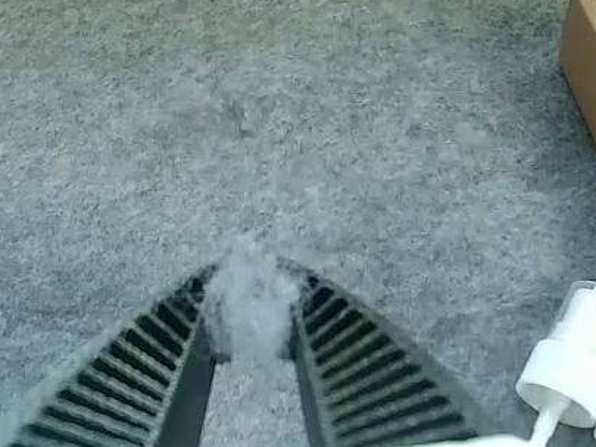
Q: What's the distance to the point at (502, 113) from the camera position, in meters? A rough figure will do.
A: 0.27 m
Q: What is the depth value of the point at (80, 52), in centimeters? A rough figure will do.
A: 32 cm
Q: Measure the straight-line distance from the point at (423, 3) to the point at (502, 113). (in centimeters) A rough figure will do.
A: 7 cm
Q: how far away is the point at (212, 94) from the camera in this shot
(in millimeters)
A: 297 mm
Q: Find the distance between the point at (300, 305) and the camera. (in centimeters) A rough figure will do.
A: 12 cm
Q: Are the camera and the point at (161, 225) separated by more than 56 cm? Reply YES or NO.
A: NO
